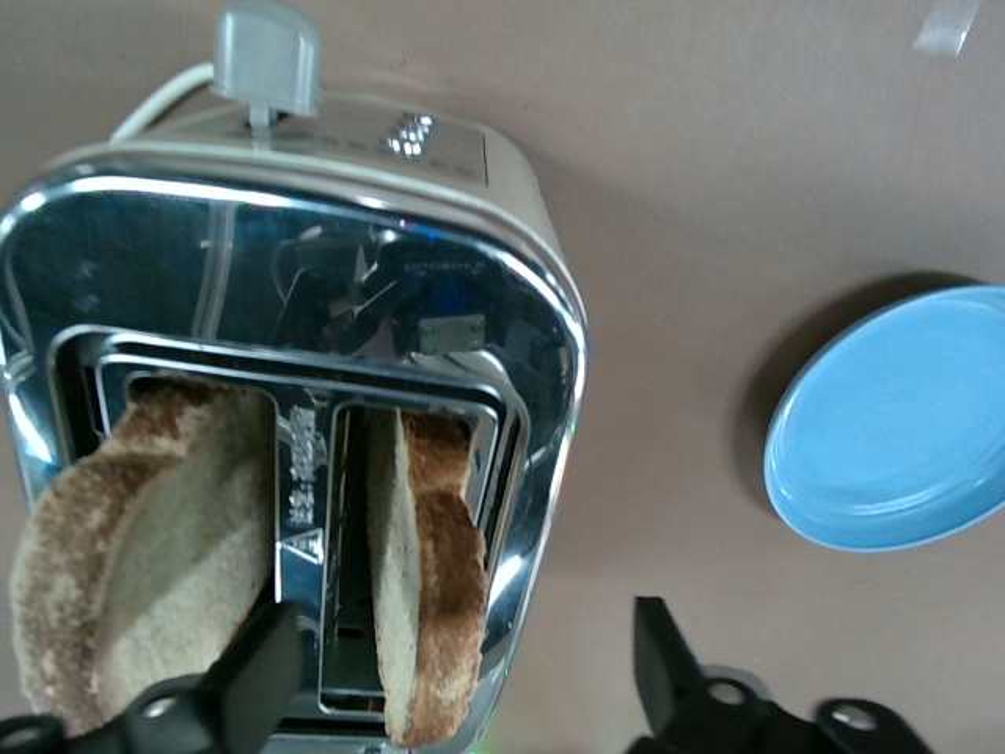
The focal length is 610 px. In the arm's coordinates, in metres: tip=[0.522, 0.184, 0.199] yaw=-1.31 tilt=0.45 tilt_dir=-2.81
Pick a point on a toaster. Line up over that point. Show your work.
Toaster: pixel (354, 259)
Spot straight below the gripper: (469, 613)
Offset right in the image ≈ -0.021 m
Offset up in the image ≈ 0.092 m
Image right, in the arm's axes = (cos(yaw), sin(yaw)) = (cos(-1.31), sin(-1.31)) = (0.258, -0.966)
Image up, in the arm's axes = (-sin(yaw), cos(yaw)) = (0.966, 0.258)
Move = offset right · image right + offset up · image up = -0.021 · (0.258, -0.966) + 0.092 · (0.966, 0.258) = (0.083, 0.044) m
Target = tip + move = (0.522, 0.184) + (0.083, 0.044) = (0.605, 0.228) m
Distance to move = √(0.083² + 0.044²) = 0.094 m
Lined up before the move (within 0.02 m)? 0.094 ≥ 0.02, so no
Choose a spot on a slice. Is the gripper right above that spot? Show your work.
Slice: pixel (427, 549)
Spot straight below the gripper: (469, 613)
Offset right in the image ≈ -0.008 m
Offset up in the image ≈ 0.028 m
Image right, in the arm's axes = (cos(yaw), sin(yaw)) = (cos(-1.31), sin(-1.31)) = (0.258, -0.966)
Image up, in the arm's axes = (-sin(yaw), cos(yaw)) = (0.966, 0.258)
Move = offset right · image right + offset up · image up = -0.008 · (0.258, -0.966) + 0.028 · (0.966, 0.258) = (0.025, 0.015) m
Target = tip + move = (0.522, 0.184) + (0.025, 0.015) = (0.547, 0.199) m
Distance to move = √(0.025² + 0.015²) = 0.029 m
Lined up (within 0.02 m)? 0.029 ≥ 0.02, so no
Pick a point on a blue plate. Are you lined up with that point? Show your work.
Blue plate: pixel (884, 454)
Spot straight below the gripper: (469, 613)
Offset right in the image ≈ 0.271 m
Offset up in the image ≈ -0.117 m (measured parallel to the ground, though from here the point appears above the landing spot)
Image right, in the arm's axes = (cos(yaw), sin(yaw)) = (cos(-1.31), sin(-1.31)) = (0.258, -0.966)
Image up, in the arm's axes = (-sin(yaw), cos(yaw)) = (0.966, 0.258)
Move = offset right · image right + offset up · image up = 0.271 · (0.258, -0.966) + (-0.117) · (0.966, 0.258) = (-0.043, -0.292) m
Target = tip + move = (0.522, 0.184) + (-0.043, -0.292) = (0.479, -0.108) m
Distance to move = √((-0.043)² + (-0.292)²) = 0.295 m
Lined up (within 0.02 m)? 0.295 ≥ 0.02, so no
